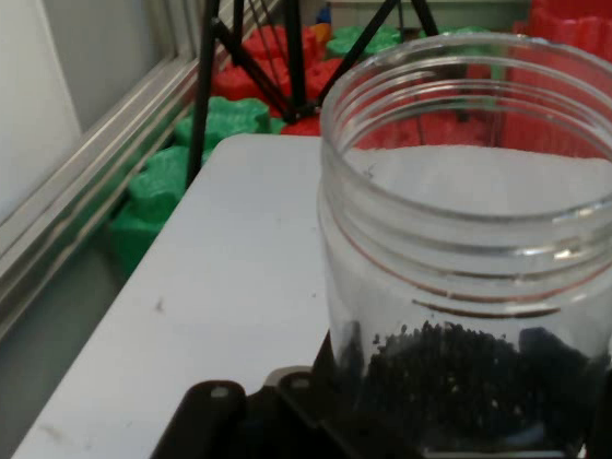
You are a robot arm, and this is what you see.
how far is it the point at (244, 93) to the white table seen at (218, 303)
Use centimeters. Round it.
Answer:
56 cm
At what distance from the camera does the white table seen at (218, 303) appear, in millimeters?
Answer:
538 mm
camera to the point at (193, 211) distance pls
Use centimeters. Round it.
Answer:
65 cm
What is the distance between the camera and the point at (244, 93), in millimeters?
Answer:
1027 mm
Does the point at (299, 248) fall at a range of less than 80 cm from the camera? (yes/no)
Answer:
yes
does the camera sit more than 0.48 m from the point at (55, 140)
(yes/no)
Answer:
yes
